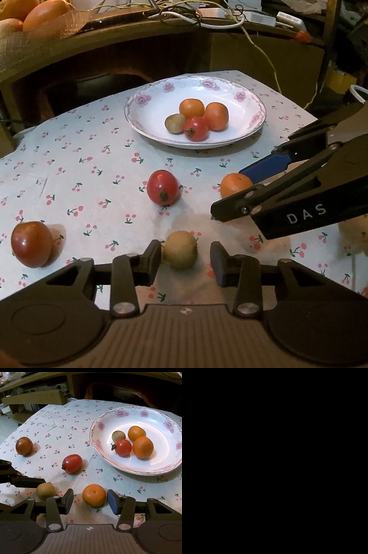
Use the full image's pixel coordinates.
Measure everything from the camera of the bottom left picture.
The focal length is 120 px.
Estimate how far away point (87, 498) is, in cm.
13.0
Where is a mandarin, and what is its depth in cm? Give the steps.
Location: (94, 495)
Edges: (86, 503), (102, 487)
Apparent size = sqrt((102 - 86)^2 + (503 - 487)^2) = 23 px
Actual size: about 2.7 cm
Depth = focal length * actual size / apparent size = 120 * 2.7 / 23 = 14.1 cm
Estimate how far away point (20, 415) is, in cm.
63.8
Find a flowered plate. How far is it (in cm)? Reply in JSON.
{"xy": [174, 462], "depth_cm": 12.8}
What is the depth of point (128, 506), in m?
0.078
